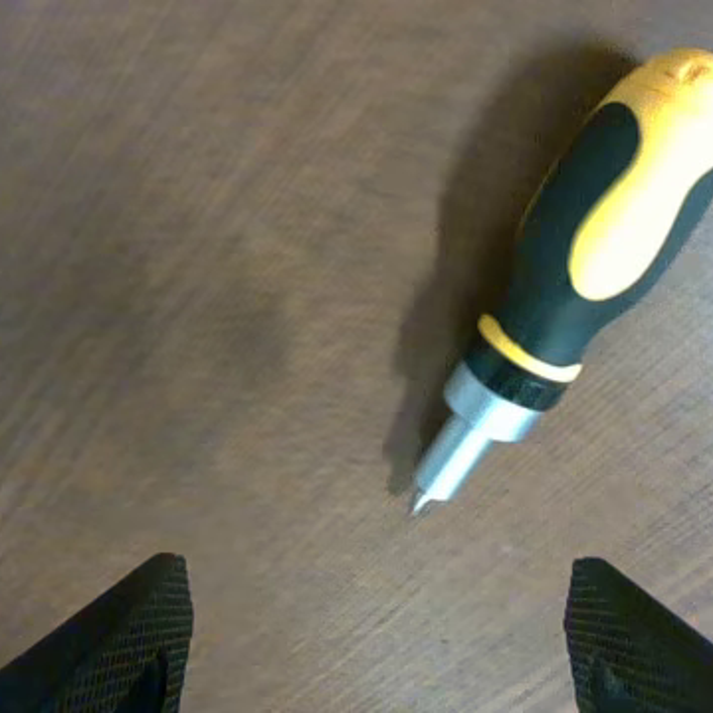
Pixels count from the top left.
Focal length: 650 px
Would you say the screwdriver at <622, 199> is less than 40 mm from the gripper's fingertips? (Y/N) N.
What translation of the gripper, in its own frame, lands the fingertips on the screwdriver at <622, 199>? Right 48 mm, then up 47 mm, then forward 55 mm.
